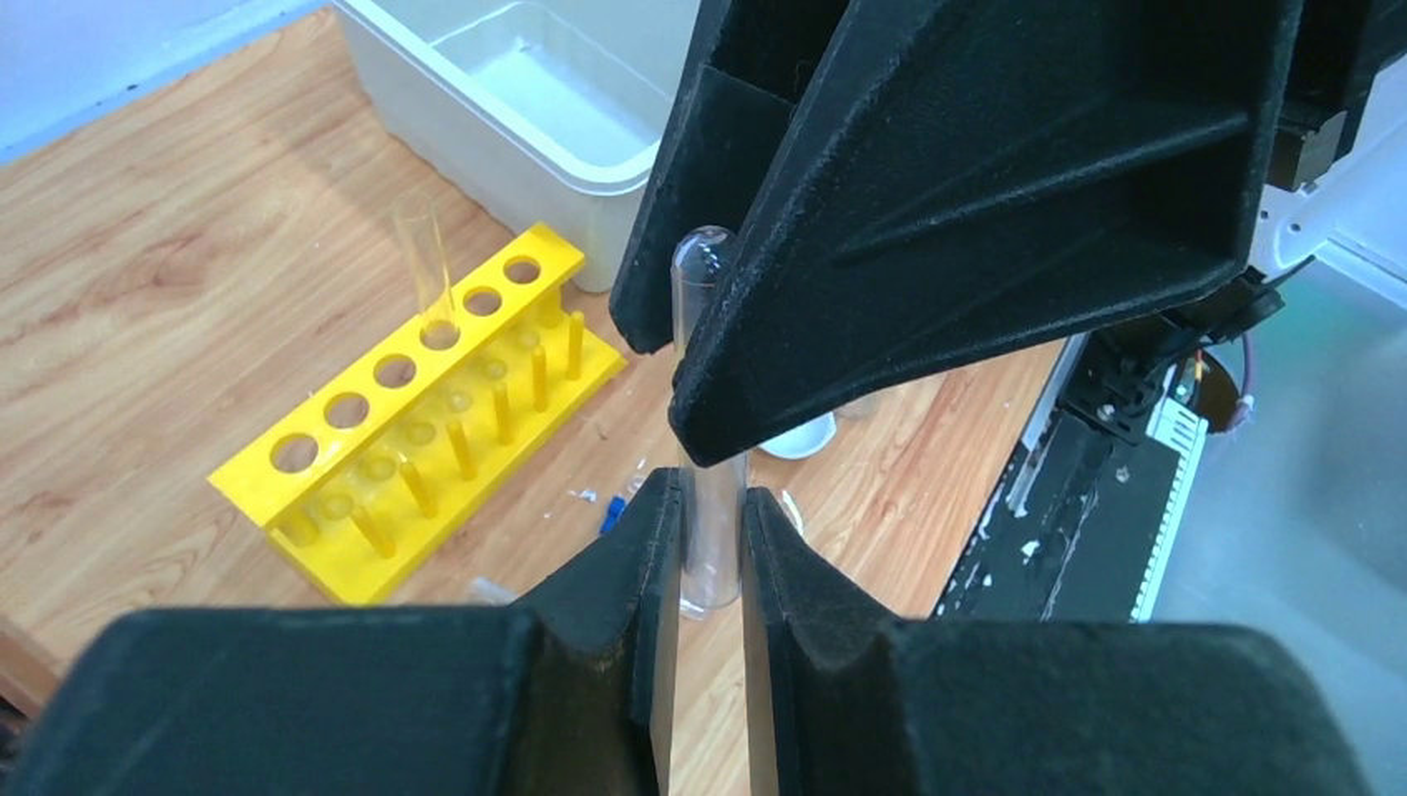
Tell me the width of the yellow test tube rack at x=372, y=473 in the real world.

about 111 millimeters

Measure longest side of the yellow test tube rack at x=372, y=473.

about 216 millimeters

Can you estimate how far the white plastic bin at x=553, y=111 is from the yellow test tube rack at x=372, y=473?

about 355 millimeters

